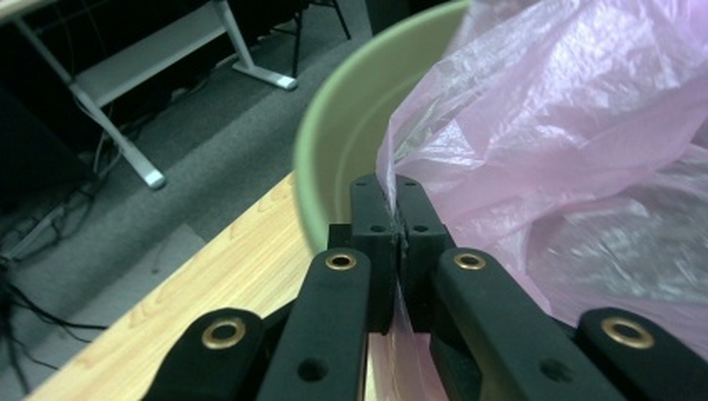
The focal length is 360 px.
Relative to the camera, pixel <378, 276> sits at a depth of 85mm.
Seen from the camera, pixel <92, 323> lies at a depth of 1136mm.
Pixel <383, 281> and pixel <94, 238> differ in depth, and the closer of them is pixel <383, 281>.
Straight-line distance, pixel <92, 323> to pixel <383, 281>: 1391mm.
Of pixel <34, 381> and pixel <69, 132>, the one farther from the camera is pixel <69, 132>.
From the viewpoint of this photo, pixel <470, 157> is 132mm away.
